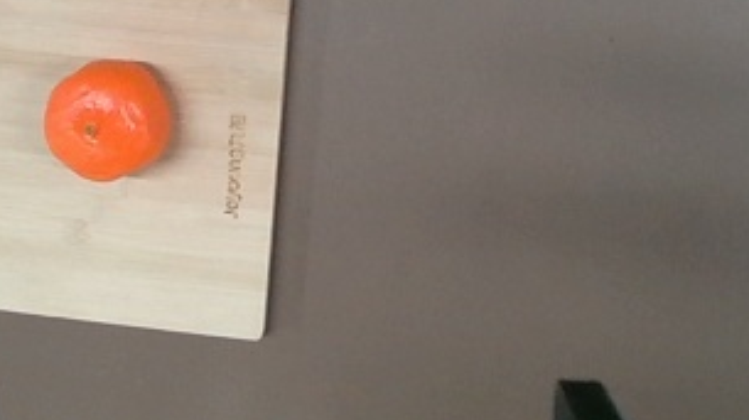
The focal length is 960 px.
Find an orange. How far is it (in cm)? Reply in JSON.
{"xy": [111, 116], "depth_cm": 56.3}
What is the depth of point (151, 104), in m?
0.575
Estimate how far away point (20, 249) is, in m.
0.643
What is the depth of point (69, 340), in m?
0.662
